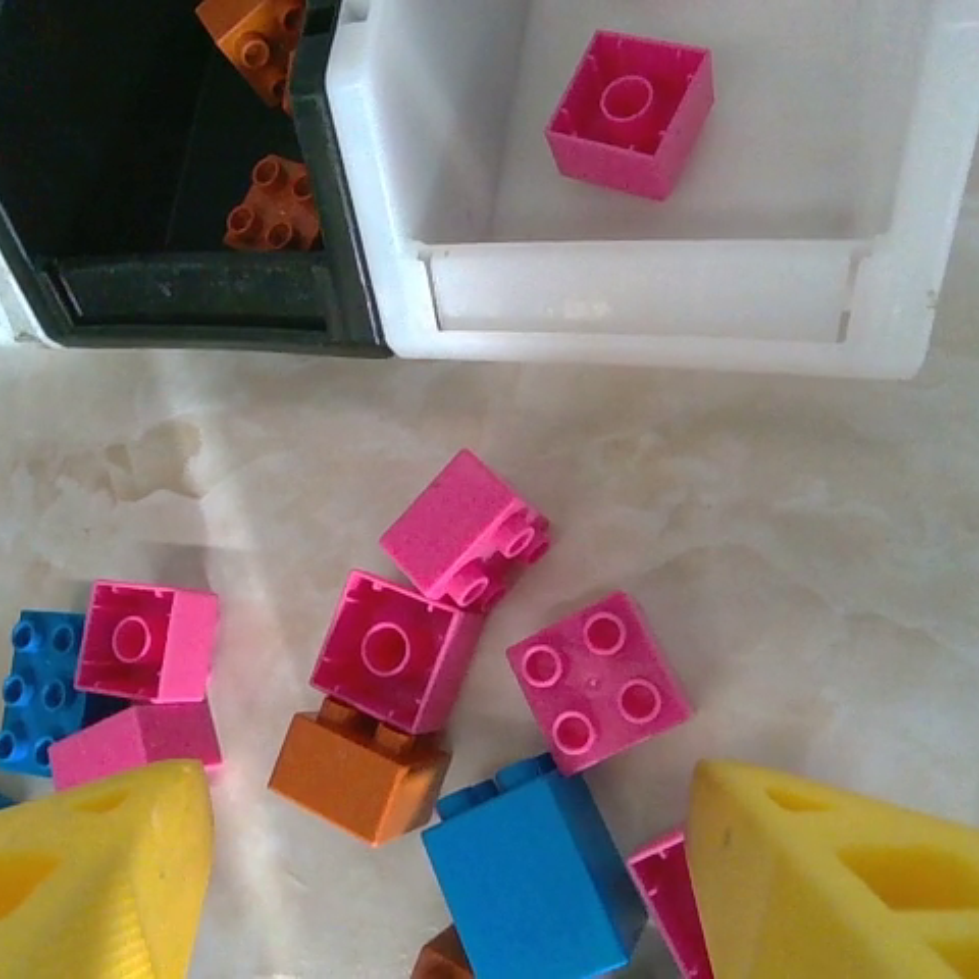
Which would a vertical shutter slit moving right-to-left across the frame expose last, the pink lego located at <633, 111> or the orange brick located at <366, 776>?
the orange brick
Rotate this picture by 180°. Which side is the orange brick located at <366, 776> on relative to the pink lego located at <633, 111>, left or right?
right
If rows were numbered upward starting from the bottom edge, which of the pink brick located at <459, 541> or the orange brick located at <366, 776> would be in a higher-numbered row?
the pink brick
